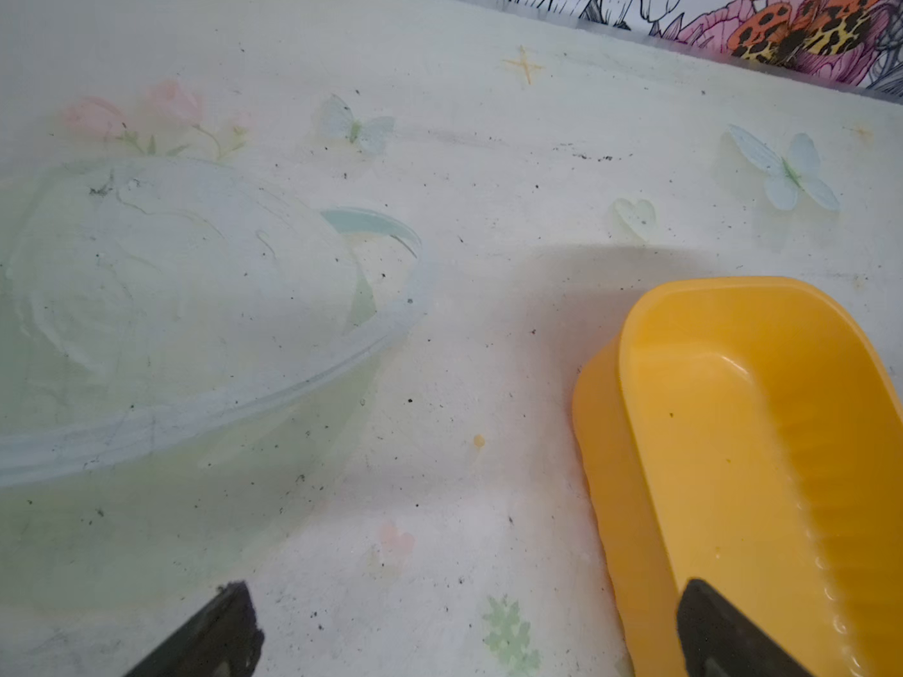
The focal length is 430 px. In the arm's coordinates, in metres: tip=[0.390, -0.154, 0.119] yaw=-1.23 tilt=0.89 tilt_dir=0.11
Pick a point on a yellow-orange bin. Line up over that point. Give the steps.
Yellow-orange bin: pixel (764, 485)
Where the gripper would land: (400, 586)
Error right in the picture ≈ 0.224 m
Error up in the picture ≈ 0.048 m
Picture right, in the arm's axes = (cos(yaw), sin(yaw)) = (cos(-1.23), sin(-1.23)) = (0.334, -0.942)
Picture up, in the arm's axes = (-sin(yaw), cos(yaw)) = (0.942, 0.334)
Move = error right × picture right + error up × picture up = 0.224 × (0.334, -0.942) + 0.048 × (0.942, 0.334) = (0.120, -0.195) m
Goal = tip + move = (0.390, -0.154) + (0.120, -0.195) = (0.510, -0.349) m
Distance to move = √(0.120² + (-0.195)²) = 0.229 m
Lined up already (within 0.02 m)? 0.229 ≥ 0.02, so no
